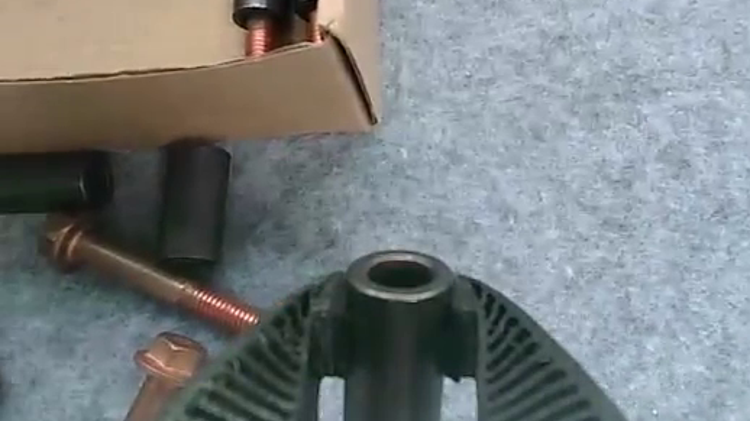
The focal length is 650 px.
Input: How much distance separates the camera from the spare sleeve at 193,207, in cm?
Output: 19.1
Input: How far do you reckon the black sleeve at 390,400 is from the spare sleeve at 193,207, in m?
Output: 0.105
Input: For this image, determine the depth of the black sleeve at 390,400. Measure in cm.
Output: 11.7
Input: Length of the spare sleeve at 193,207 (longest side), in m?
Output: 0.040
